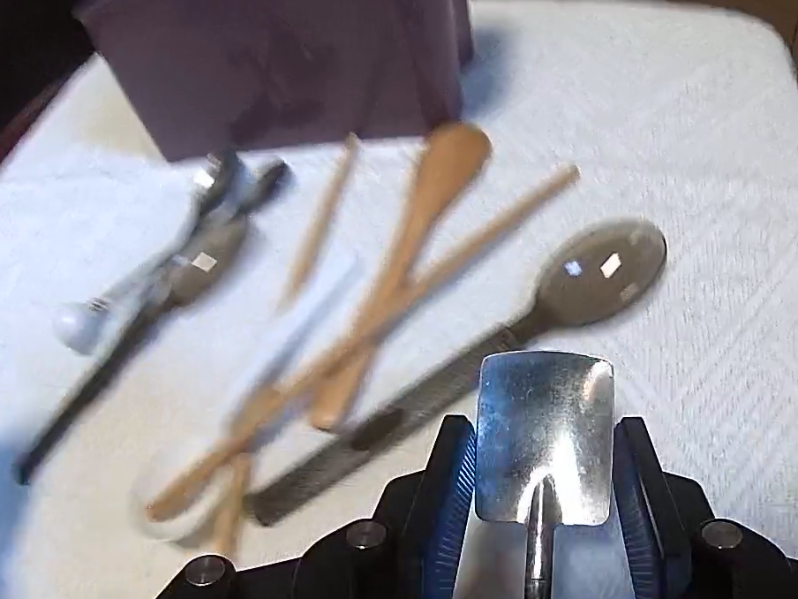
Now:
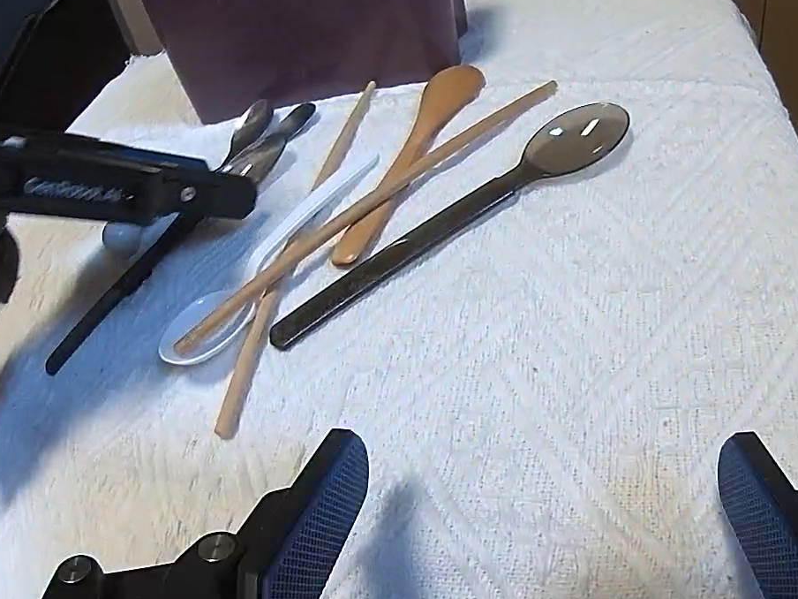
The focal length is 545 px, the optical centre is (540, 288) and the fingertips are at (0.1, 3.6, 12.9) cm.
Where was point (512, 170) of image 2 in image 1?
[523, 315]
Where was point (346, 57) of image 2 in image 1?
[327, 93]
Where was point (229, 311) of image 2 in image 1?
[201, 472]
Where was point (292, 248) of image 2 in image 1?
[264, 397]
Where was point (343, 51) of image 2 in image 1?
[325, 85]
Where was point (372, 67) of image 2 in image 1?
[357, 109]
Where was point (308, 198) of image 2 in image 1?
[280, 318]
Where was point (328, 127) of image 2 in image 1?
[304, 201]
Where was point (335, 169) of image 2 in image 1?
[311, 275]
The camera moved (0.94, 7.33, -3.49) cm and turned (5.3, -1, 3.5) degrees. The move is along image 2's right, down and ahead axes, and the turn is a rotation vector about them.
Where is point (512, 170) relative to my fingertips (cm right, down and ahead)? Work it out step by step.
Same point in image 1: (523, 315)
Lens distortion: small
Corrected for the turn = (523, 315) rotated by (-5.3, 1, -3.5) degrees = (536, 367)
Shift in y = 367 − 170 = 197 px
Pixels from centre = 367 − 288 = 79 px
Depth = (focal length × move down − pixels from centre × move ahead) / shift = (545 × 7.33 − 79 × (-3.49)) / 197 = (3994.85 − (-275.71)) / 197 = 4270.56 / 197 = 21.7 cm
Right of the camera = (x − centre x) × depth / focal length = (512 − 540) × 21.7 / 545 = -1.1 cm
Down from the camera = (y − centre y) × depth / focal length = (170 − 288) × 21.7 / 545 = -4.7 cm
Offset = (right, down, depth) − fingertips = (-1.1, -4.7, 21.7) − (0.1, 3.6, 12.9) = (-1.2, -8.3, 8.8) cm
Is that point where the fingertips would close? no
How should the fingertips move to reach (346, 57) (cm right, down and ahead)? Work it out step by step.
Same point in image 1: (327, 93)
Lens distortion: too large to triangulate
Estimated depth ≈ 26.9 cm
Right of the camera ≈ -10.8 cm
Down from the camera ≈ -12.8 cm
Offset = (right, down, depth) − fingertips = (-10.8, -12.8, 26.9) − (0.1, 3.6, 12.9) = (-10.9, -16.4, 14.0) cm
Is that point where the fingertips would close? no
